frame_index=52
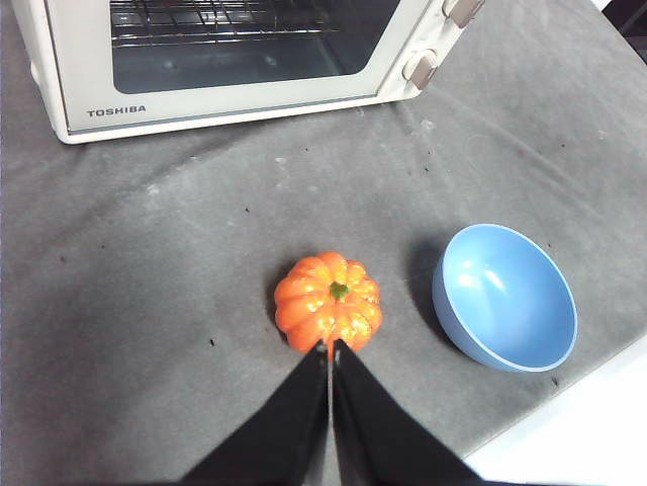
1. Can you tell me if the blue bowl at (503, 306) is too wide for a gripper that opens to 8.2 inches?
Nope.
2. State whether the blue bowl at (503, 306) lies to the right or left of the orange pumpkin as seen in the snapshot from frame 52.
Right.
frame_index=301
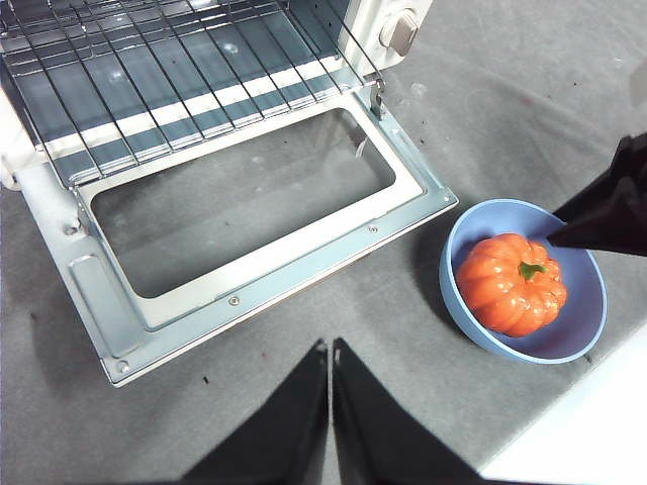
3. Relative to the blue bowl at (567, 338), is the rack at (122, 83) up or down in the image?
Up.
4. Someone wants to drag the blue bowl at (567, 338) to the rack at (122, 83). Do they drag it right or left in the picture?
Left.
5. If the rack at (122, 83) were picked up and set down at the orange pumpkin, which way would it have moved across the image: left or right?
Right.
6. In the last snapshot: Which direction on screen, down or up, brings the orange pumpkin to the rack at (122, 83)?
Up.
